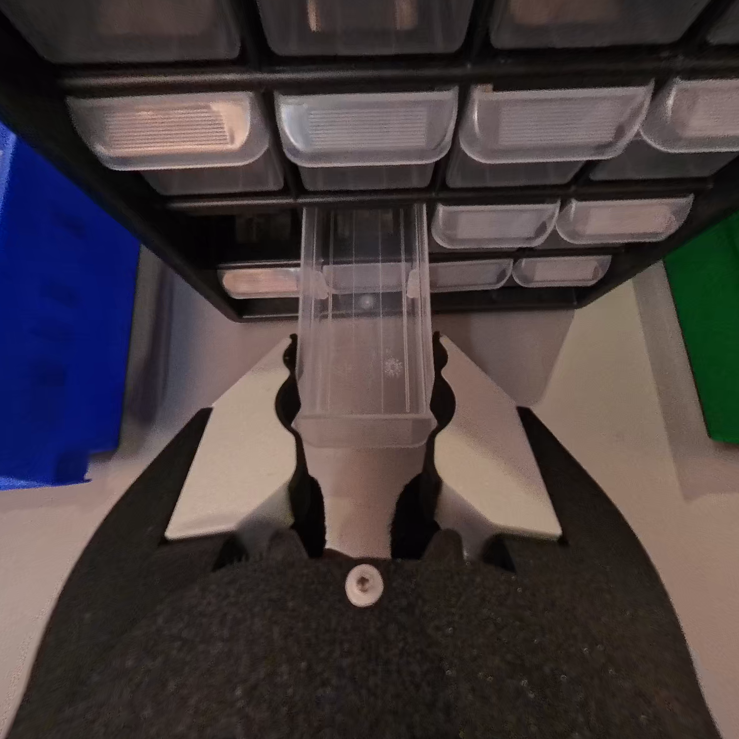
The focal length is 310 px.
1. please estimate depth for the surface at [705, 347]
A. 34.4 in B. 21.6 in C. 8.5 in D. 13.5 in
C.
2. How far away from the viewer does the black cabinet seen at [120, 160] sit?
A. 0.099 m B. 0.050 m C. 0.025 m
A.
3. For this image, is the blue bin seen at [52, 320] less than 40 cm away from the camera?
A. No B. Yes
B.
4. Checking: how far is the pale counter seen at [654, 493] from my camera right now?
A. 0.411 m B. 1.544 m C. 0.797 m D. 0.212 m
D.
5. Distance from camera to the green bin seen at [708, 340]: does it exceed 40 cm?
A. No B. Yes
A.
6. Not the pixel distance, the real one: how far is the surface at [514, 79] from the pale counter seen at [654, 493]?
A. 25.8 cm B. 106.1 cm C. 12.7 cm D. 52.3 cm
A.
